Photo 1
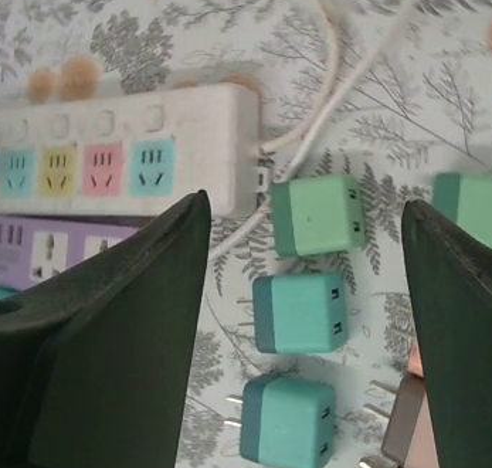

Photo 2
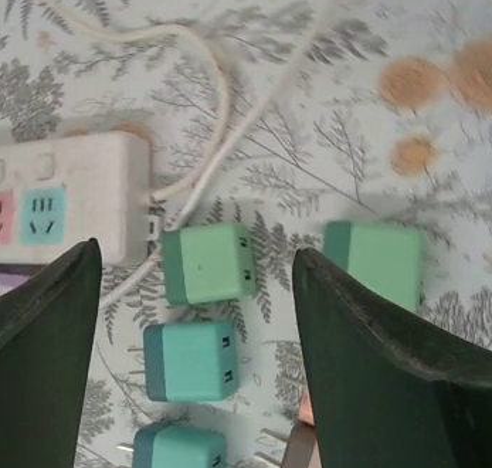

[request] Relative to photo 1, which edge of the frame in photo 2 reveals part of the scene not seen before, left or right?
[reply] right
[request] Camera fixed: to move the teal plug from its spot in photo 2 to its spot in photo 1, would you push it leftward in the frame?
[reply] no
